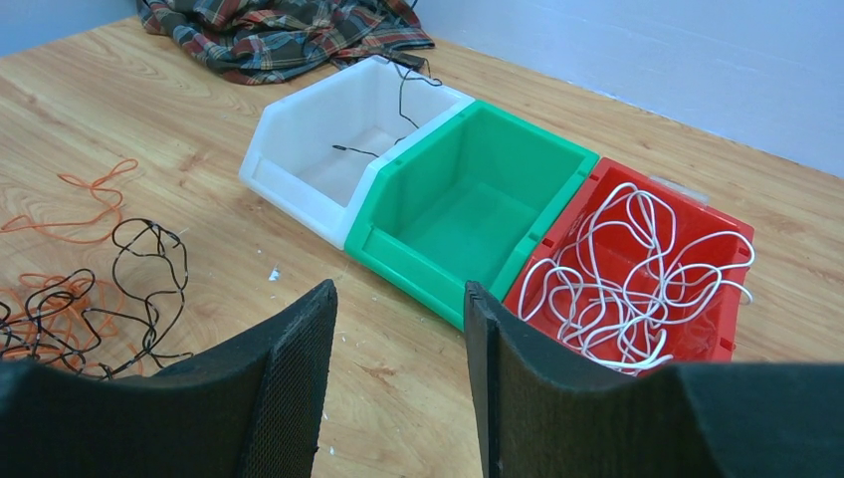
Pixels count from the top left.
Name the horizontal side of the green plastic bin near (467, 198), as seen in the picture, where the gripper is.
left
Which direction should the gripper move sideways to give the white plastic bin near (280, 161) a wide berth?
right
